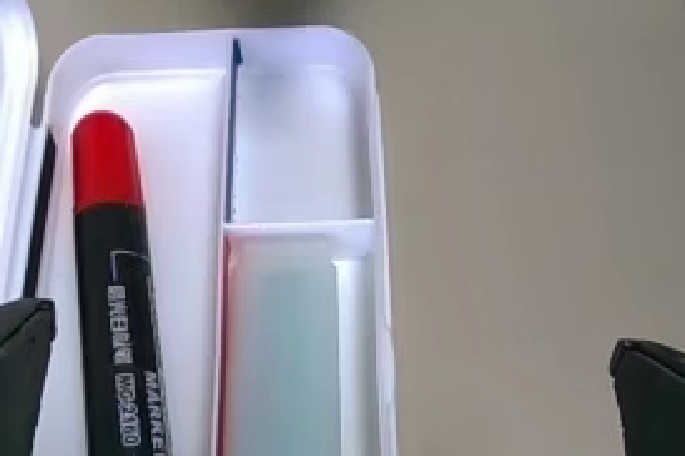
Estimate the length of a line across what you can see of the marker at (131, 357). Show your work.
Physical size: about 1.7 cm
Edges: (84, 360), (159, 356)
Size in pixels = sqrt((159 - 84)^2 + (360 - 356)^2) = 75 px
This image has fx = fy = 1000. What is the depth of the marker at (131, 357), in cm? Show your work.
Distance = focal length * physical size / size in pixels = 1000 * 1.7 / 75 = 22.7 cm
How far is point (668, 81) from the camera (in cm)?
25.8
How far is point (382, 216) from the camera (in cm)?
24.1
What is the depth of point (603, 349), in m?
0.225
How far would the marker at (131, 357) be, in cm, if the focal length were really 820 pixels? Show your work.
Distance = focal length * physical size / size in pixels = 820 * 1.7 / 75 = 18.6 cm
